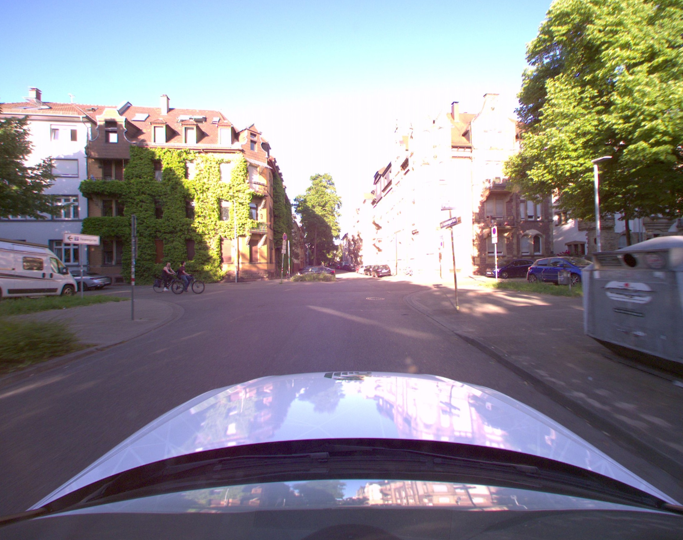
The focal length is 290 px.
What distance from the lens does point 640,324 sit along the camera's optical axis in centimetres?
345

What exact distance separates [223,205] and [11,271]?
15.5 m

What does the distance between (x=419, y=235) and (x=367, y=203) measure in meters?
33.2

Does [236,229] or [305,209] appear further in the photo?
[305,209]

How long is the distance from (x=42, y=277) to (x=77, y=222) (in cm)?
1530

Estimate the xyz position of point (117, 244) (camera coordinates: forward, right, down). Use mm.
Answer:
(24463, -18767, -2148)

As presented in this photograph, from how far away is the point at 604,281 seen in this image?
12.8 ft

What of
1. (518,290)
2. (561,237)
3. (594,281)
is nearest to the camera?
(594,281)

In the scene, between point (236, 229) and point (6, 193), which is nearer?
point (6, 193)

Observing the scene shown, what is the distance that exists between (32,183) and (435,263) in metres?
28.0

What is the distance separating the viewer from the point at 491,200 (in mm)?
28063

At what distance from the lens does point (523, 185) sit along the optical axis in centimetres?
1556

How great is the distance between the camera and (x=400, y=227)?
35081mm

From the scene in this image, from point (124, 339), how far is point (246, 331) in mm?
2462

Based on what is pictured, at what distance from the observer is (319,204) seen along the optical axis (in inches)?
1919

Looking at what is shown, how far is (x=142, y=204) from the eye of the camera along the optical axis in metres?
24.0

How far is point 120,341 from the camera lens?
6073mm

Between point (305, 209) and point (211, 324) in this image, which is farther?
point (305, 209)

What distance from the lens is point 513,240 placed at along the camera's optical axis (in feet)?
92.4

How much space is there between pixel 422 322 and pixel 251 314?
498 cm

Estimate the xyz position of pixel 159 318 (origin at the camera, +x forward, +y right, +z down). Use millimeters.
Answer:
(8712, -5409, 1411)

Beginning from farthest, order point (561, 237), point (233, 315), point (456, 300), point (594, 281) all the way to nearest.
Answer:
point (561, 237), point (456, 300), point (233, 315), point (594, 281)

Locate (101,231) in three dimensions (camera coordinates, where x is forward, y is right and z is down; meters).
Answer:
(23.12, -19.03, -3.00)
